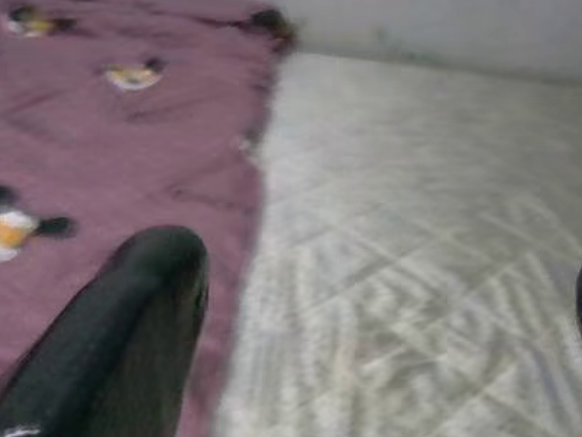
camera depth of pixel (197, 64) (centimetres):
109
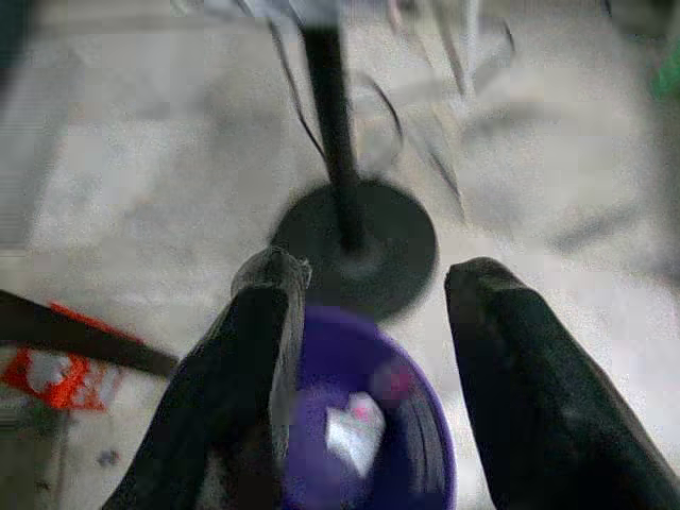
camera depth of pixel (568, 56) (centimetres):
87
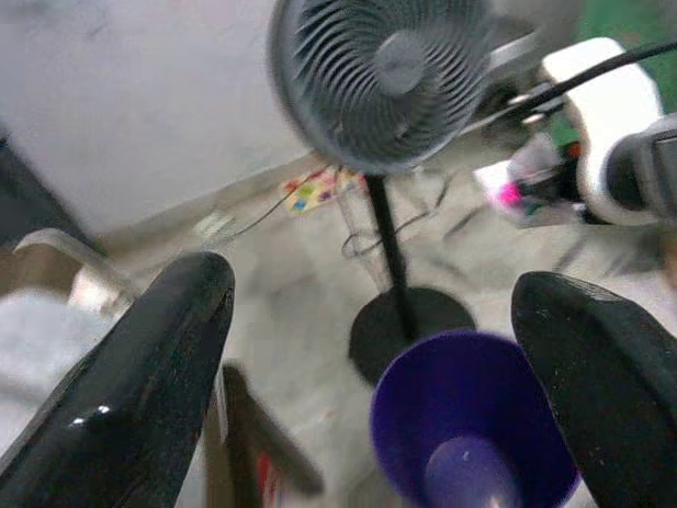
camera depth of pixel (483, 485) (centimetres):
77
